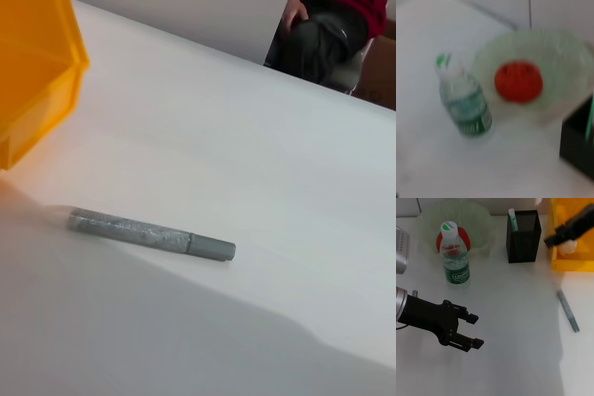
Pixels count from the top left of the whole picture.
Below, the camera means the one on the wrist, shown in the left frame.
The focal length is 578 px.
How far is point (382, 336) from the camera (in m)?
0.380
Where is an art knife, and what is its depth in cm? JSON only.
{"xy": [151, 235], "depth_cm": 37.8}
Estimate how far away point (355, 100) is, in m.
0.708
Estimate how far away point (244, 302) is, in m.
0.368
